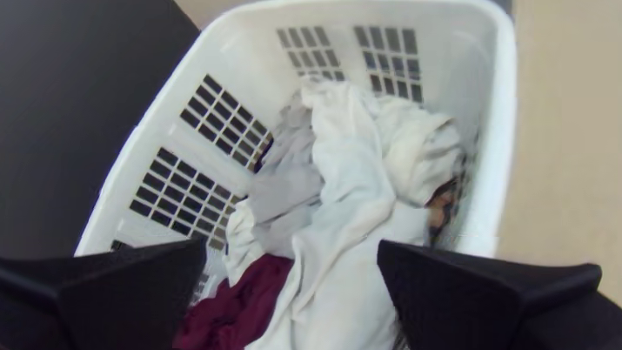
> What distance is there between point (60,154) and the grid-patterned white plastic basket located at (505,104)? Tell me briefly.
Roughly 91 centimetres.
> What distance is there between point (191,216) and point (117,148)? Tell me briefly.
Roughly 52 centimetres.
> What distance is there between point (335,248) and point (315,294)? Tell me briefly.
Roughly 5 centimetres.
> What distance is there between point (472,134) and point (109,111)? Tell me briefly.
Roughly 87 centimetres.
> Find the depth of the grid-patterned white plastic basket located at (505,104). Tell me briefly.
17 centimetres, roughly.
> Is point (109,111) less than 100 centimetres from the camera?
Yes.
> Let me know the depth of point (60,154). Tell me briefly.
Estimated at 59 centimetres.
